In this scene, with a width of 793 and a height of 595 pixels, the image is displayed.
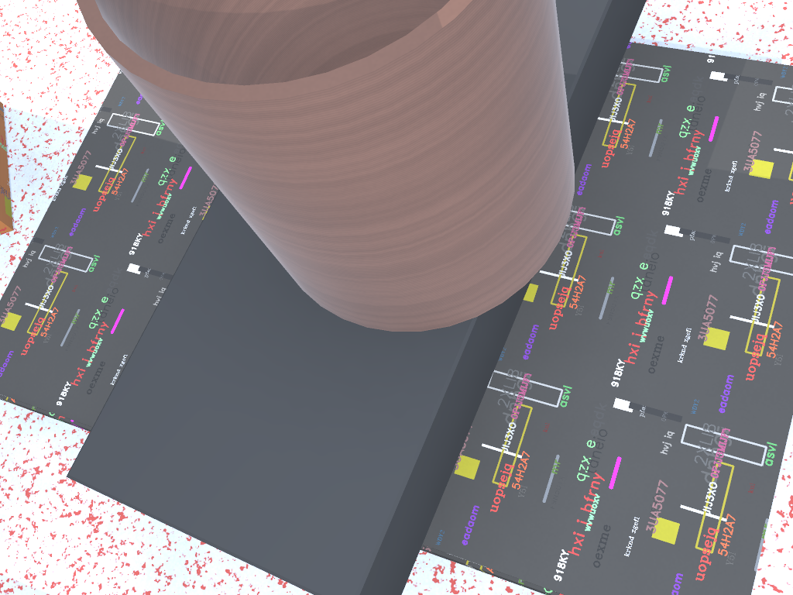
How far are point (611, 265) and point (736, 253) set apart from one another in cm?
3.4

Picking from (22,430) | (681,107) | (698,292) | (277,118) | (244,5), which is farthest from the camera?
(22,430)

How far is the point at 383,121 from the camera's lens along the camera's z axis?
0.491ft

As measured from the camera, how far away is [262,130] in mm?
149

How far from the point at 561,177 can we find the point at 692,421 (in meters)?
0.079

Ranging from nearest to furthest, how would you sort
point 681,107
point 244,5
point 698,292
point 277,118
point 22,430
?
point 277,118 < point 244,5 < point 698,292 < point 681,107 < point 22,430

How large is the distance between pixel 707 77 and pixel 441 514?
6.04 inches

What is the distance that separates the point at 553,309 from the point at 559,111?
3.22 inches

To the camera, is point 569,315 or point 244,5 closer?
point 244,5

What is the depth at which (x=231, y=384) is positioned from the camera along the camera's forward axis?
0.237m

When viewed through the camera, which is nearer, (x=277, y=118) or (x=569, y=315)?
(x=277, y=118)

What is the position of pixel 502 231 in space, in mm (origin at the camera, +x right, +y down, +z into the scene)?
(23, -14, 200)

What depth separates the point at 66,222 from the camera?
1.043 ft

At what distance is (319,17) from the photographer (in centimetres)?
23.4

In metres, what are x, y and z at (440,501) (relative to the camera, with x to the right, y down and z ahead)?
(0.012, 0.055, 0.251)

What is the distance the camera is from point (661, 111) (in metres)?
0.281

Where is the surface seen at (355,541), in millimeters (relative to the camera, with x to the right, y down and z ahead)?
(-9, 56, 214)

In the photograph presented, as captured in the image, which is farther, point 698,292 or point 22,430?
point 22,430

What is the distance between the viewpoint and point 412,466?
219 millimetres

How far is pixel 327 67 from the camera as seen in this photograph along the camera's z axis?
0.250 m

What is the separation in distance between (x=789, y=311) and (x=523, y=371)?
0.073 metres

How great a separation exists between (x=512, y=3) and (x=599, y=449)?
13.6 cm

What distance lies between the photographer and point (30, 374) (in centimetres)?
29.8
